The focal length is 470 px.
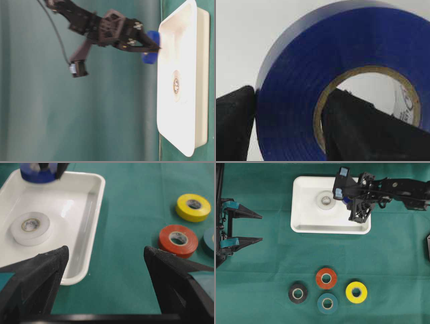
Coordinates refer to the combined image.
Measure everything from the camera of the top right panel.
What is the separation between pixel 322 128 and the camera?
146 millimetres

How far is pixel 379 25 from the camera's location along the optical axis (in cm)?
14.6

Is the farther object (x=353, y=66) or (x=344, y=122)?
(x=353, y=66)

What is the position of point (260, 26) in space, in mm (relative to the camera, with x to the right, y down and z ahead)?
(-32, -28, 244)

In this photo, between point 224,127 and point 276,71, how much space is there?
0.032 meters

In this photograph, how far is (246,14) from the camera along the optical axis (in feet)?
0.793

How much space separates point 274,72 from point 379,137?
48 millimetres

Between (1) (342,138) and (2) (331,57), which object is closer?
(1) (342,138)

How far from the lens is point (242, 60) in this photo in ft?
0.800

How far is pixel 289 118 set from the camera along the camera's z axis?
14.6 cm

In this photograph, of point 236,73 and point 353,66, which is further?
point 236,73

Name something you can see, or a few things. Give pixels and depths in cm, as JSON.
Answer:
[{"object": "blue tape roll", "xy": [426, 72], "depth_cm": 15.2}]

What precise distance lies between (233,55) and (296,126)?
0.348 ft

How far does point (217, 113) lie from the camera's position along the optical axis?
121 mm

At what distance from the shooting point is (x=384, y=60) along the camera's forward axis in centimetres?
14.9

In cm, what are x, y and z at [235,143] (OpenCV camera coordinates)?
(-2.4, 1.7, 12.8)

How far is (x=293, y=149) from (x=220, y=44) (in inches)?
4.26

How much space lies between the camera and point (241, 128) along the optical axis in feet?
0.464
